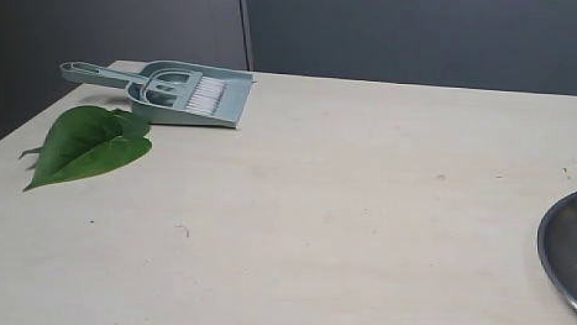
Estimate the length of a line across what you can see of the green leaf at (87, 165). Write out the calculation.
Real size ≈ 9.8 cm
Edges: (45, 185), (146, 139)
Size in the image = √((146 − 45)² + (185 − 139)²) = 111 px
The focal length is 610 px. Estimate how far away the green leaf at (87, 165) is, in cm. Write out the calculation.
Distance from the camera = focal length × real size / size in the image = 610 × 9.8 / 111 = 53.9 cm
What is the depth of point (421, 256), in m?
0.428
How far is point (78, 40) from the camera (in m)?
1.154
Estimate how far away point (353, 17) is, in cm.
96.1
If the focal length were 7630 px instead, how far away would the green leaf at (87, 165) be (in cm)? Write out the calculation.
Distance from the camera = focal length × real size / size in the image = 7630 × 9.8 / 111 = 673.6 cm
